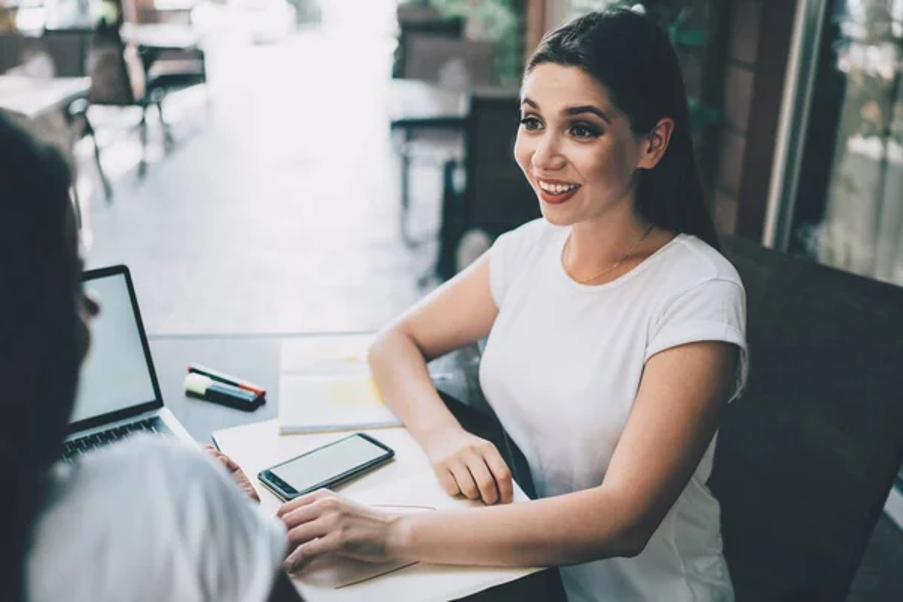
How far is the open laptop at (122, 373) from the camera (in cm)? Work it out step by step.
Opposite edges: (119, 264), (119, 440)
True size across the view ≈ 23.6 cm
Size in pixels = 440 - 264 = 176 px
Focal length ≈ 790 px
Distance = focal length × true size / size in pixels = 790 × 23.6 / 176 = 105.9 cm
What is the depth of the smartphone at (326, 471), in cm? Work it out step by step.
Opposite edges: (269, 491), (384, 444)
True size across the view ≈ 15.7 cm
Size in pixels = √((384 - 269)² + (491 - 444)²) = 124 px
Distance = focal length × true size / size in pixels = 790 × 15.7 / 124 = 100.0 cm
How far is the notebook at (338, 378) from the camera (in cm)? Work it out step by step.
Opposite edges: (279, 422), (399, 422)
True size across the view ≈ 18.5 cm
Size in pixels = 399 - 279 = 120 px
Distance = focal length × true size / size in pixels = 790 × 18.5 / 120 = 121.8 cm
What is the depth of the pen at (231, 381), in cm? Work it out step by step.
Opposite edges: (187, 366), (266, 392)
True size across the view ≈ 12.9 cm
Size in pixels = √((266 - 187)² + (392 - 366)²) = 83 px
Distance = focal length × true size / size in pixels = 790 × 12.9 / 83 = 122.8 cm
